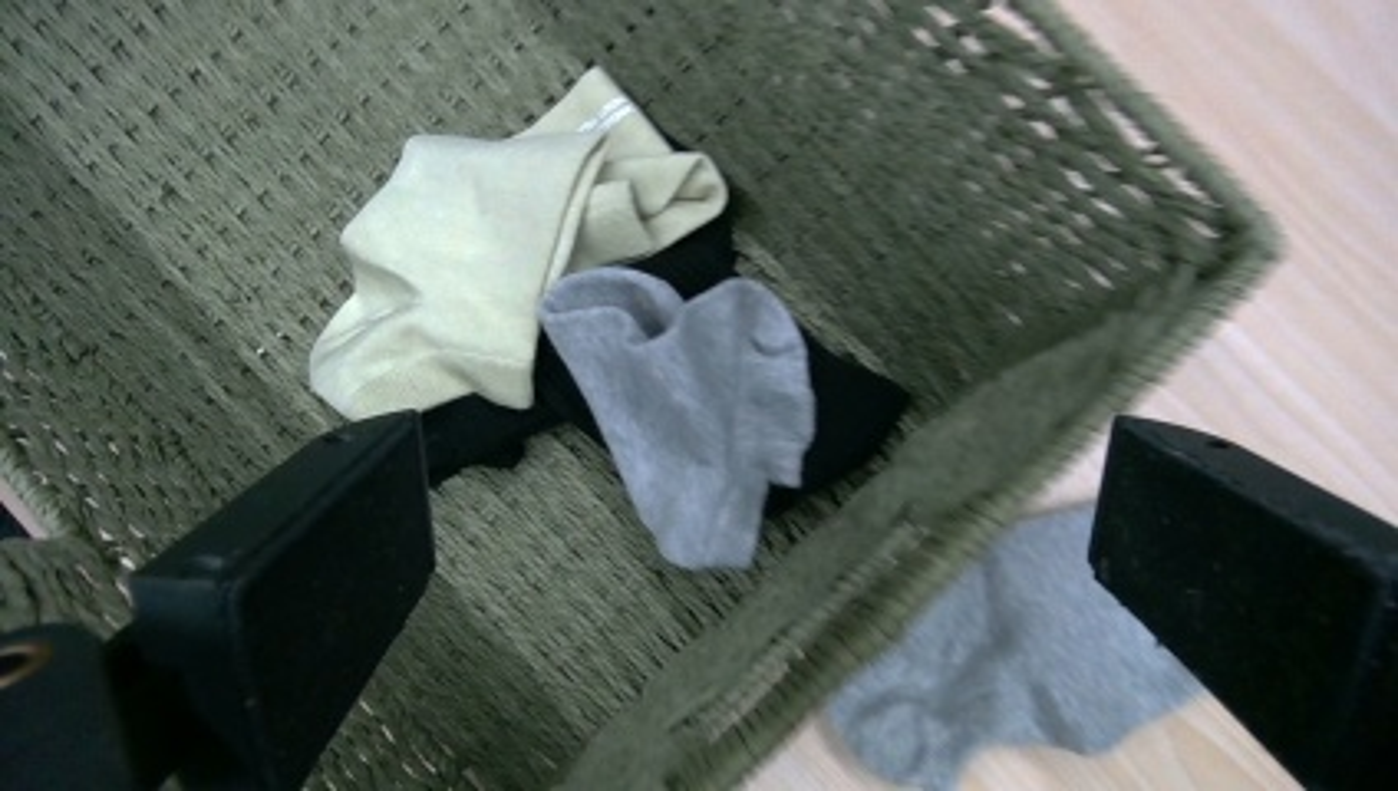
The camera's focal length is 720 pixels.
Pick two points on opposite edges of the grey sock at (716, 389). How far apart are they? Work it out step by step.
Physical span ≈ 6.7 cm
Opposite edges: (607, 445), (802, 347)
Span in the image = sqrt((802 - 607)^2 + (445 - 347)^2) = 218 px
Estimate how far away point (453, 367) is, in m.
0.23
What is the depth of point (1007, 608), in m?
0.26
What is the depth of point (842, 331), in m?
0.26
